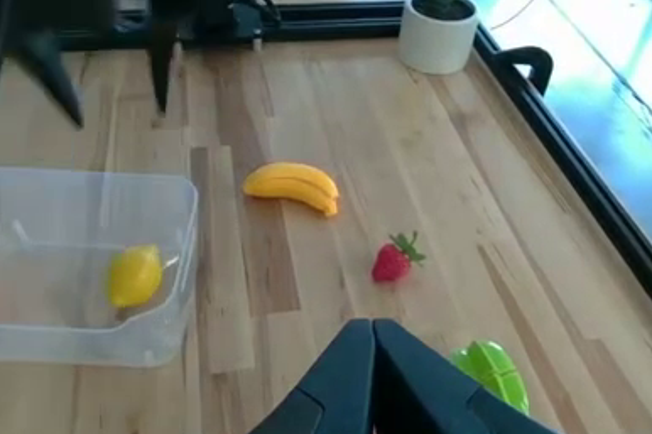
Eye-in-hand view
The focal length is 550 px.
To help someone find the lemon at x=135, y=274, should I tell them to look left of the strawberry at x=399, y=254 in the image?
yes
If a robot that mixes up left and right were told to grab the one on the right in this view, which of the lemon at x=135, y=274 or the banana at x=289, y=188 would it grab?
the lemon
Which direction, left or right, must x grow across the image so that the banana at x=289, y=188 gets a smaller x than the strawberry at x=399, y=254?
right
